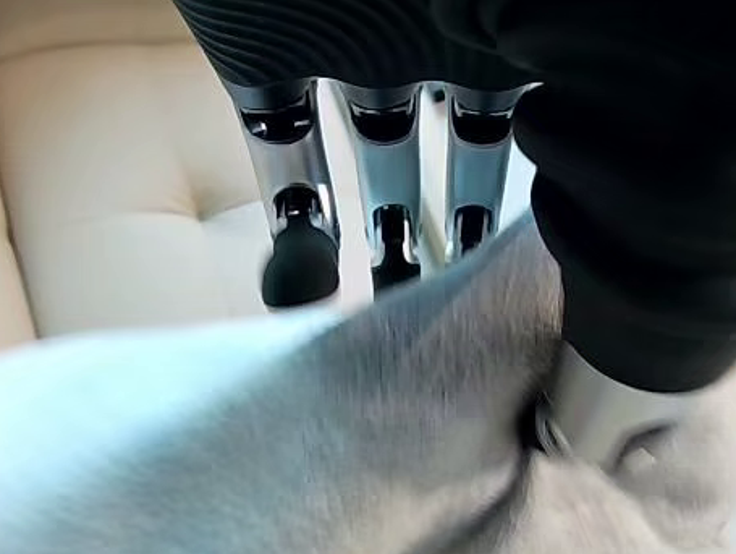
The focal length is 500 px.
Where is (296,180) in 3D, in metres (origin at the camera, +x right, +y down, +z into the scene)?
(-0.018, -0.025, 0.142)

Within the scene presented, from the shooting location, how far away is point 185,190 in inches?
21.91

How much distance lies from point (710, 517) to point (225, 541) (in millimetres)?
106

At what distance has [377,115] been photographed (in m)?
0.13

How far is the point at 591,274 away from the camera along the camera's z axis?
0.195 ft

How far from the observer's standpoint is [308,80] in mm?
111

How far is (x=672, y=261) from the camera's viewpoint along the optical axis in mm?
52

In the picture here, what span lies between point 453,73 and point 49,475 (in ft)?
0.38

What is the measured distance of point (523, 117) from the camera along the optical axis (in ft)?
0.21

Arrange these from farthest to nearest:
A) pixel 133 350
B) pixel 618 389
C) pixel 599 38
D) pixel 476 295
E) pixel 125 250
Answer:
1. pixel 125 250
2. pixel 133 350
3. pixel 476 295
4. pixel 618 389
5. pixel 599 38

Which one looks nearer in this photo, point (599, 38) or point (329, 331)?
point (599, 38)

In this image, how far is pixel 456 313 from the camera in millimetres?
91

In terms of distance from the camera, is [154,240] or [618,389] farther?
[154,240]

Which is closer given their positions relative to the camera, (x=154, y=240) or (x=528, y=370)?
(x=528, y=370)

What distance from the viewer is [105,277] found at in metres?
0.50

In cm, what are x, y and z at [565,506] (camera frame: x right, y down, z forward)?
(3.8, 4.5, 9.1)

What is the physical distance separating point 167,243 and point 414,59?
0.48 m

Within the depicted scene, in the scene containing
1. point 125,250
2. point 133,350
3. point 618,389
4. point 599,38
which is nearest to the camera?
point 599,38

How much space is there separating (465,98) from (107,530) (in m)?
0.12

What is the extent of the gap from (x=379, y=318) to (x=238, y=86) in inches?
2.23

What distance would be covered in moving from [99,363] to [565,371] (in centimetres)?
10.8

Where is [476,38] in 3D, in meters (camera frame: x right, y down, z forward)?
(0.014, -0.029, 0.066)

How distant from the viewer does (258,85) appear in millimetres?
109
